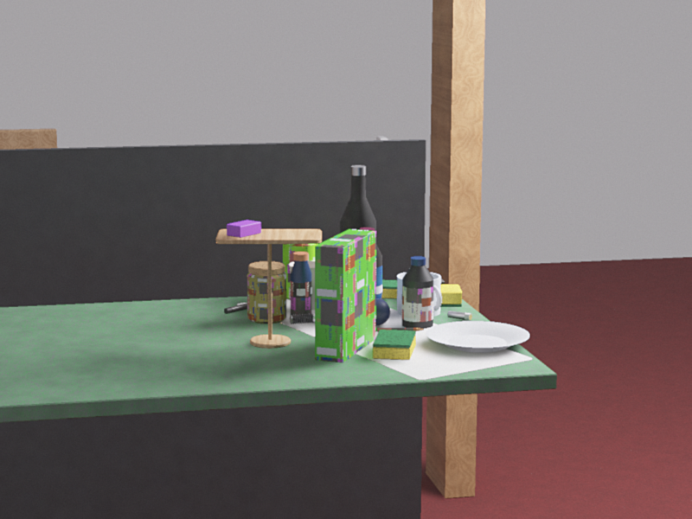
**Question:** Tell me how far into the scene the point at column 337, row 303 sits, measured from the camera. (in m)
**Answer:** 2.69 meters.

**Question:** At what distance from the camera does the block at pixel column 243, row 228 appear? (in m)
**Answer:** 2.77 meters.

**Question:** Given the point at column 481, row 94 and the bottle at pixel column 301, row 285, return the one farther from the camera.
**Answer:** The point at column 481, row 94.

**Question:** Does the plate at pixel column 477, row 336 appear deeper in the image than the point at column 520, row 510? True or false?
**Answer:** False.

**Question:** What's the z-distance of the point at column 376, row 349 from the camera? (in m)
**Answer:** 2.73 meters.

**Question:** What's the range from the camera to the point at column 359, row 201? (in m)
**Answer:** 3.05 meters.

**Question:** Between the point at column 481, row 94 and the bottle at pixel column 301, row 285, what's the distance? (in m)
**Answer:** 1.47 meters.

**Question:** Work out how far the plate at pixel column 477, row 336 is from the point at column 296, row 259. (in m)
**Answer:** 0.40 meters.

